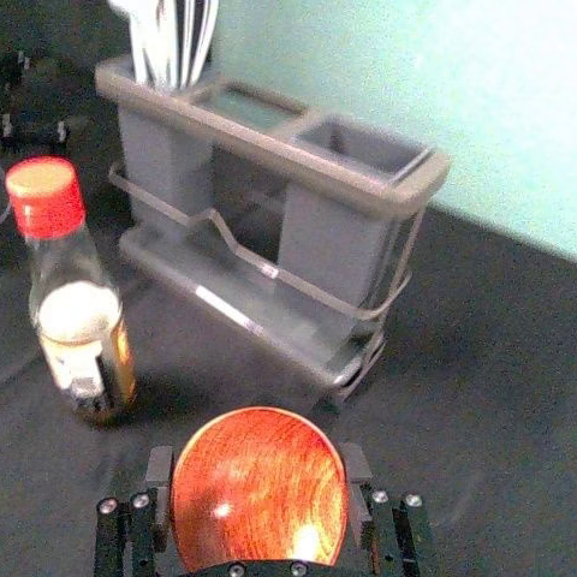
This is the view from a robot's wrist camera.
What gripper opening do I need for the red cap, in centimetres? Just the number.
2.8
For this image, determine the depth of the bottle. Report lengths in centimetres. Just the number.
24.1
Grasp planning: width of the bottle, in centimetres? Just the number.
4.2
